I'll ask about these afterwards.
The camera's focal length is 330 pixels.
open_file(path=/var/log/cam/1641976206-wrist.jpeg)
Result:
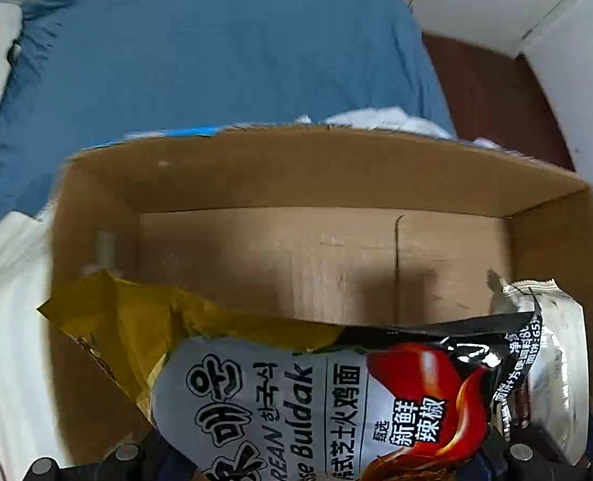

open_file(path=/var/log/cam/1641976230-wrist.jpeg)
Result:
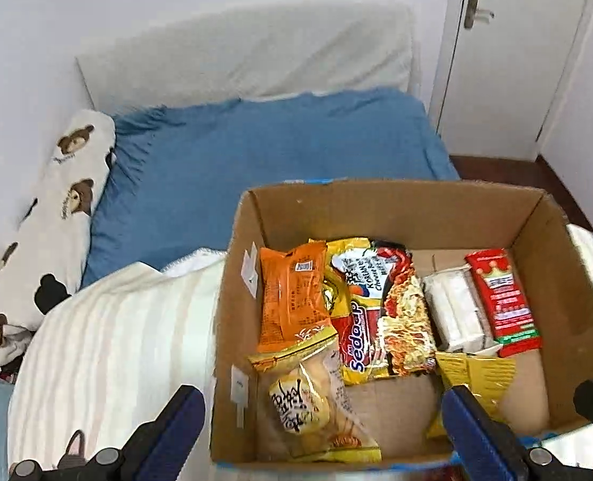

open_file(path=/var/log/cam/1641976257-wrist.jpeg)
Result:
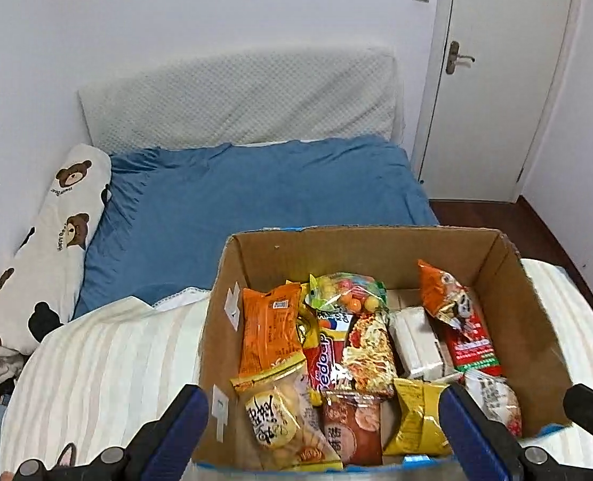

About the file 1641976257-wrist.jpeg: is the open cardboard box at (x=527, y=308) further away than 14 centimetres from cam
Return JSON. {"result": true}
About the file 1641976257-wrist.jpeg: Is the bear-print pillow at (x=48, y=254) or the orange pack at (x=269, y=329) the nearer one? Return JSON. {"result": "orange pack"}
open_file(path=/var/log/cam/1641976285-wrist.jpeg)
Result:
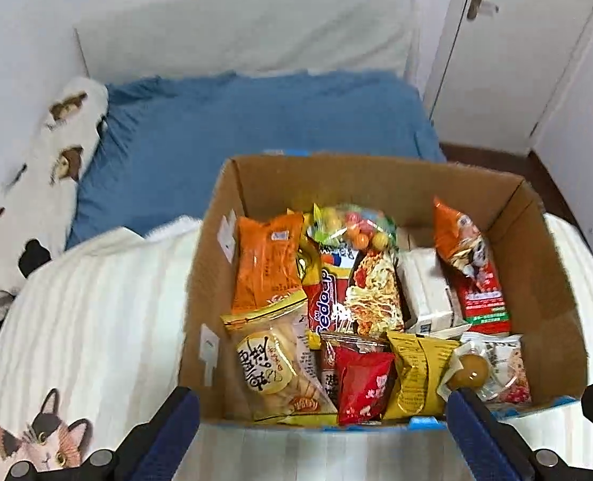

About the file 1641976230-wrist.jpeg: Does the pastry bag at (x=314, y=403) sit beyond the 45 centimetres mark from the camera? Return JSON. {"result": false}
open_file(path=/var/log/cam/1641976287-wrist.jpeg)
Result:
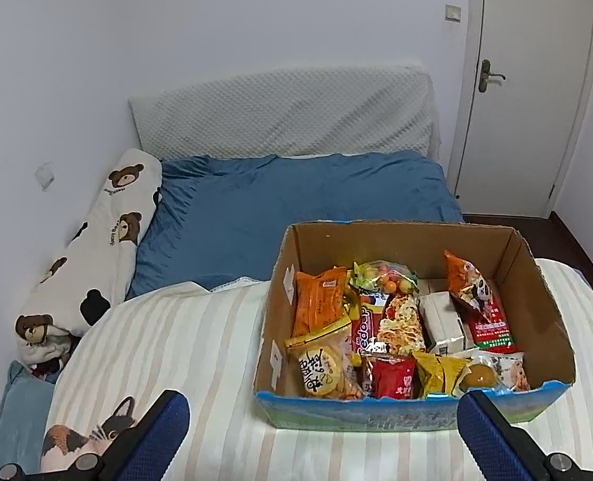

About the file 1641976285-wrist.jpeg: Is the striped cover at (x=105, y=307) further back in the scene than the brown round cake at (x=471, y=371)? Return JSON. {"result": true}
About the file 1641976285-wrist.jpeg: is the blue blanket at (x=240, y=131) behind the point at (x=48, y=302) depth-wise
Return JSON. {"result": true}
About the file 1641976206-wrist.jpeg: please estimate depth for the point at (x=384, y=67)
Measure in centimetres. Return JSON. {"result_cm": 69.5}
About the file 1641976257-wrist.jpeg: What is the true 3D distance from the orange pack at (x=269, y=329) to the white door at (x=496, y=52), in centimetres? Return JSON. {"result_cm": 186.5}
